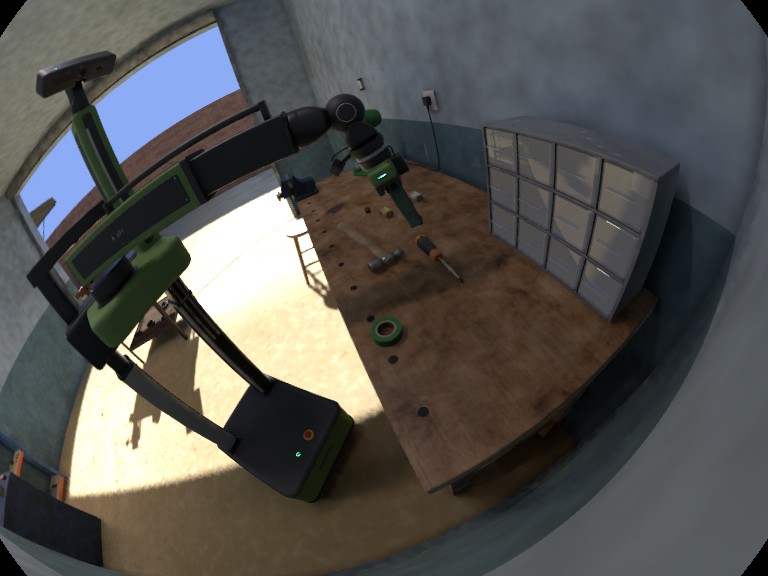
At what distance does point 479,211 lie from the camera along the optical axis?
80.2 centimetres

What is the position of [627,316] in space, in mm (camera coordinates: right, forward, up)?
(491, 404, -58)

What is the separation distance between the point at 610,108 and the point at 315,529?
1.752m

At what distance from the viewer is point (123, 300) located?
43.5 cm

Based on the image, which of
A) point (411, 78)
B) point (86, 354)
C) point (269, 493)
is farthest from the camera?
point (269, 493)

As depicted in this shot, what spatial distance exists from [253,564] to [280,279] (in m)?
2.238

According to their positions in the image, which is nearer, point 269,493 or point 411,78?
point 411,78

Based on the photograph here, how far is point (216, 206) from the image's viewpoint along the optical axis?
5738 millimetres

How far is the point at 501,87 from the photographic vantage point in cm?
58.7

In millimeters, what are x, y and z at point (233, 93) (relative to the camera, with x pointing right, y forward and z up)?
(-4049, 5366, 5232)

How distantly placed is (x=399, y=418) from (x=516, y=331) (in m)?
0.262

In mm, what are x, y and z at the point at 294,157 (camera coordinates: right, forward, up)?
(-1117, 3065, 1628)

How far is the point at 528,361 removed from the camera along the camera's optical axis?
418 millimetres

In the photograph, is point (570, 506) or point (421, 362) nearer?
point (570, 506)

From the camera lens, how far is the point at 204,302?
2539 mm

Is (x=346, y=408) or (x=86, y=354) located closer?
(x=86, y=354)

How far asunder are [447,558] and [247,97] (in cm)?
370.3

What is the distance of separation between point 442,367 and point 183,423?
3.376 feet

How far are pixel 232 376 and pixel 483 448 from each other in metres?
1.875

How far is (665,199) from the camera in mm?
262

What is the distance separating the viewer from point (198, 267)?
129.24 inches

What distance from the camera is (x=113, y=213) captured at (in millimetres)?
346

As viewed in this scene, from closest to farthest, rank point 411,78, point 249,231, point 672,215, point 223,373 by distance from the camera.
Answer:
point 672,215 < point 411,78 < point 223,373 < point 249,231
